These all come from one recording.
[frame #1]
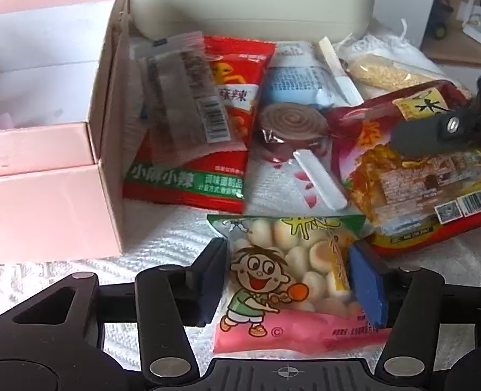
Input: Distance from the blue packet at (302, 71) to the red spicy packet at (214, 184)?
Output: 12.1 cm
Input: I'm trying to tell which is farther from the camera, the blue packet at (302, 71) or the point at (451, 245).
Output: The blue packet at (302, 71)
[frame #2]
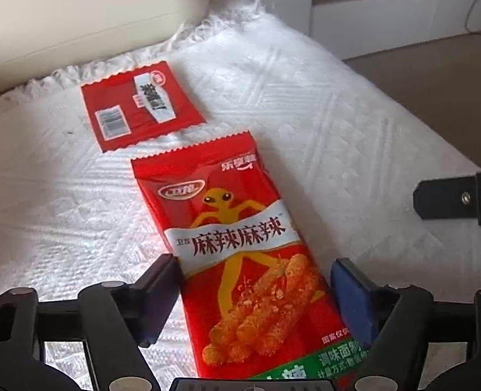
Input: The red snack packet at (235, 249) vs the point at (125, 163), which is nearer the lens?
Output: The red snack packet at (235, 249)
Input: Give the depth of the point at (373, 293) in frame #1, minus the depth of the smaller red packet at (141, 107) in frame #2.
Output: -13.6 cm
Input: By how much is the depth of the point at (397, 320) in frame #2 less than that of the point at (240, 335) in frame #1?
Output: 4.3 cm
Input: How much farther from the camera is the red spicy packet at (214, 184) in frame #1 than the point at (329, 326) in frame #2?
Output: 5.3 cm
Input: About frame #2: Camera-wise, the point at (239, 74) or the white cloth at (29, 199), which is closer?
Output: The white cloth at (29, 199)
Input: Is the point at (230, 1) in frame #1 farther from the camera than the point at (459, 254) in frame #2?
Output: Yes
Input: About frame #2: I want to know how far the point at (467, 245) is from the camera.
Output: 17.6 cm
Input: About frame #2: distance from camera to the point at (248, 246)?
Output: 16.5 cm
